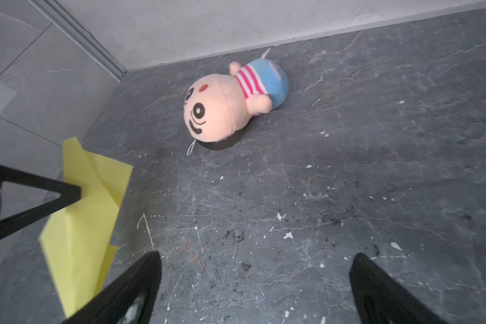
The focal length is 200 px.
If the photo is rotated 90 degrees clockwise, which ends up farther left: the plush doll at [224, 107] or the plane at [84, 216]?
the plane
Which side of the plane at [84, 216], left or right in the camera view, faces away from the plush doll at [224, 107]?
left
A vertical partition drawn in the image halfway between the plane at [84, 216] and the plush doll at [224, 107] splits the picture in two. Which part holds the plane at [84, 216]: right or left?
left
